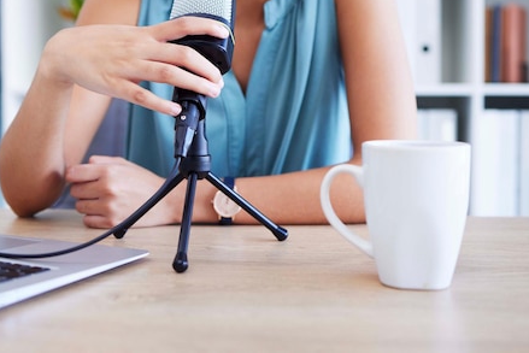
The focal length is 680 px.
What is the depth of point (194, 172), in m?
0.72
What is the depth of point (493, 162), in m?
2.07
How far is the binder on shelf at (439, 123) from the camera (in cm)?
217.6
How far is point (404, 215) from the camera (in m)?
0.57
